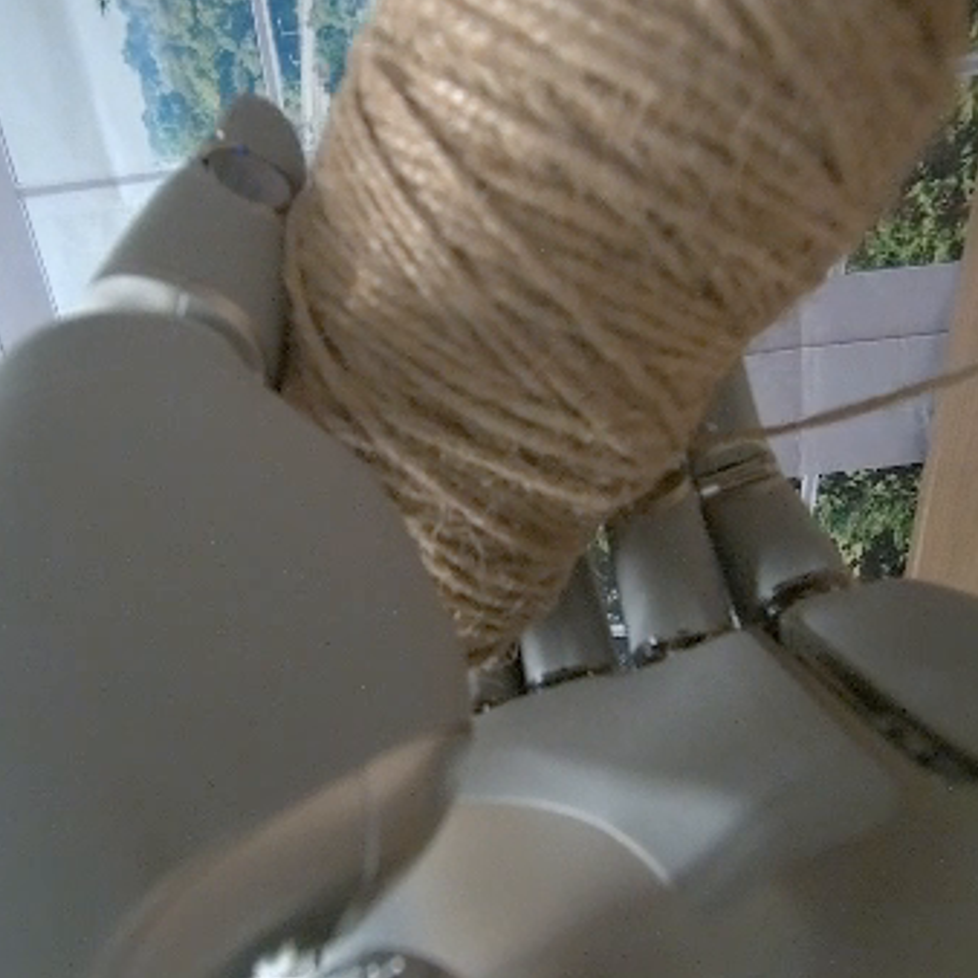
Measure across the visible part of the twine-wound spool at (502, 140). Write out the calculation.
Actual span ≈ 5.6 cm
Edges: (365, 28), (747, 341)
Span in the image = sqrt((747 - 365)^2 + (341 - 28)^2) = 494 px
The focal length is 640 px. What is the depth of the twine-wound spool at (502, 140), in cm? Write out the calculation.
Distance = focal length * actual span / span in the image = 640 * 5.6 / 494 = 7.3 cm
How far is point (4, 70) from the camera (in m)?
0.444
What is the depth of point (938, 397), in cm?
50.8
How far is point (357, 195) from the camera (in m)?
0.075
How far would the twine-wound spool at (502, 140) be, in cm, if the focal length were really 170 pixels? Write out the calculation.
Distance = focal length * actual span / span in the image = 170 * 5.6 / 494 = 1.9 cm
